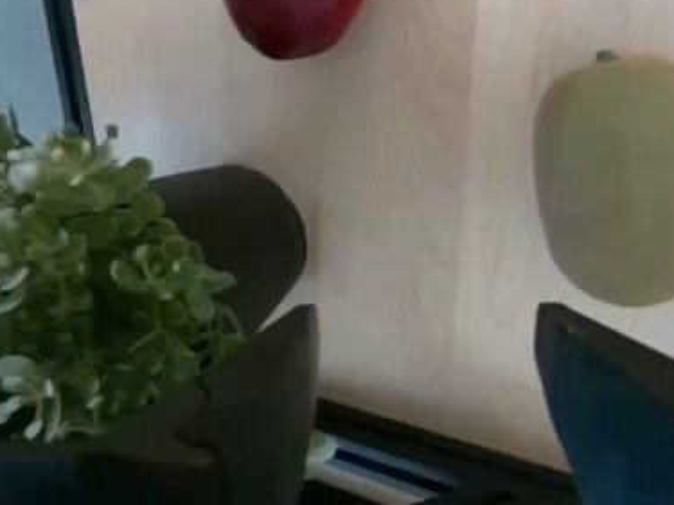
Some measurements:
nearest to cam (the spot at [637, 96]|the spot at [304, 146]) = The spot at [637, 96]
depth at the brown-green kiwi near [628, 173] = 144 mm
nearest to cam (the spot at [396, 216]|the spot at [550, 58]) = The spot at [550, 58]
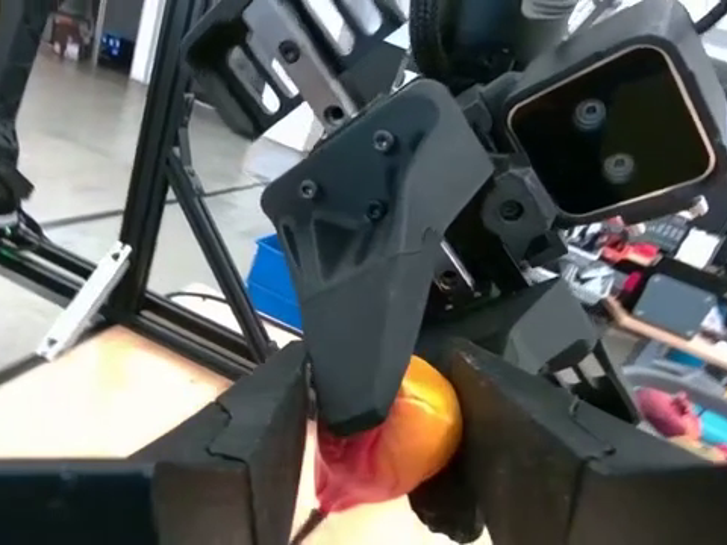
nearest to cam (the fruit near [394, 436]|the spot at [420, 146]) = The fruit near [394, 436]
depth at the spot at [483, 509] = 88 mm
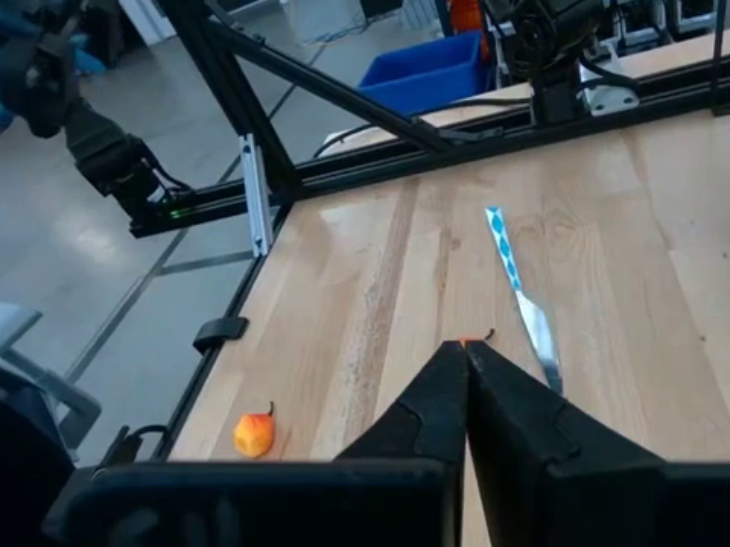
nearest to cam (the spot at [307, 360]|the spot at [517, 447]) = The spot at [517, 447]
depth at the spot at [161, 318] = 2176 mm
